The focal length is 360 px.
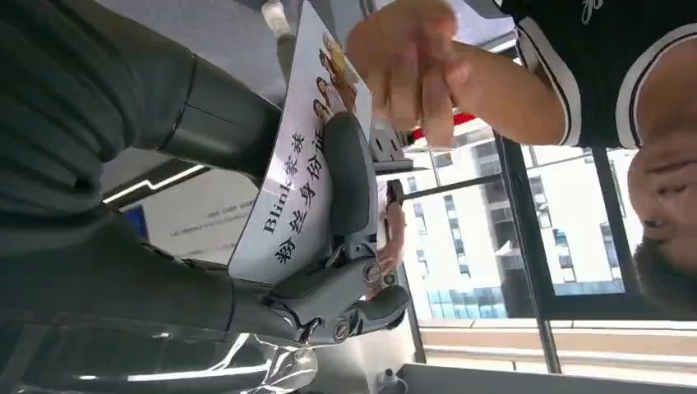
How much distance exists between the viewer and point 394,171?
3.822 ft
